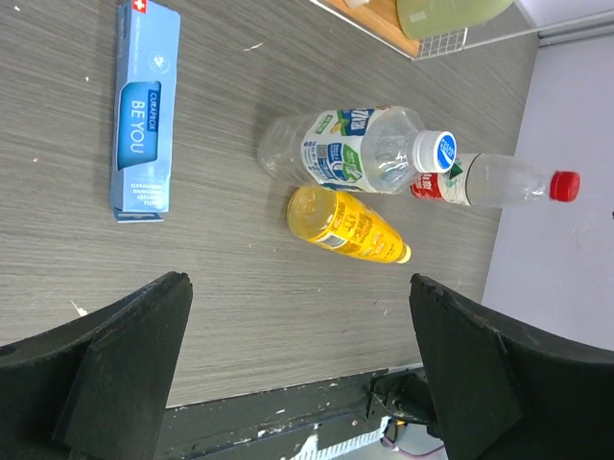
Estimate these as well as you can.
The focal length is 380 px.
Question: How far forward is the small blue box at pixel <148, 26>, measured from the fingertips along where the gripper points? Use a full sentence.
Answer: The fingertips would draw level with the small blue box after a forward move of 21.7 centimeters.

Question: How far forward is the bottle at pixel <359, 149>, measured from the fingertips along where the gripper points? Use a full sentence.
Answer: The fingertips would draw level with the bottle at pixel <359, 149> after a forward move of 14.7 centimeters.

Question: How far forward is the blue label at pixel <139, 107>, measured from the fingertips along where the gripper points? Use a full sentence.
Answer: The fingertips would draw level with the blue label at pixel <139, 107> after a forward move of 18.2 centimeters.

Question: How much lateral travel brings the tool tip in line with the small blue box? Use a full sentence.
Answer: The side-to-side move that centers the gripper on the small blue box is 11.5 centimeters left.

Question: Follow the gripper's pointing line: does it get within 3.8 centimeters of the bottle at pixel <359, 149>? Reply YES or NO.
Answer: NO.

Question: Is the blue label at pixel <139, 107> found on the right side of the jaws from the camera's view? Reply YES or NO.
Answer: NO.

